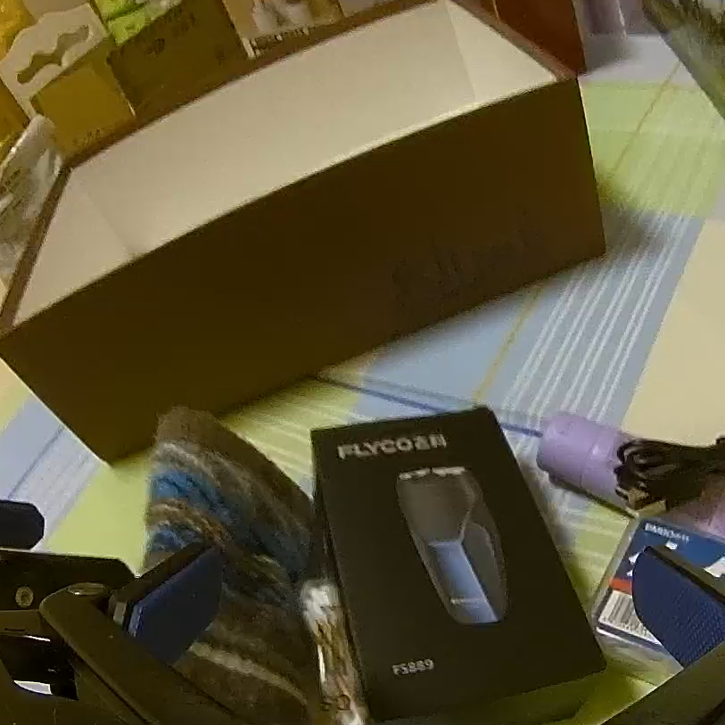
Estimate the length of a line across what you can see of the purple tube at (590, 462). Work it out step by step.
Physical size ≈ 3.0 cm
Edge pixels: (578, 489), (607, 425)
Size in the image = √((607 - 578)² + (489 - 425)²) = 70 px
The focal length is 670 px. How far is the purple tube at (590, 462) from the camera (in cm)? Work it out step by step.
Depth = focal length × physical size / size in the image = 670 × 3.0 / 70 = 28.7 cm
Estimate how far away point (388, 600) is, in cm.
21.4
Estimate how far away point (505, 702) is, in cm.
19.6
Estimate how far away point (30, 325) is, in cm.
31.0
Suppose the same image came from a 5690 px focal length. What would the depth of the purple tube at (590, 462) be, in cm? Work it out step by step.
Depth = focal length × physical size / size in the image = 5690 × 3.0 / 70 = 243.9 cm
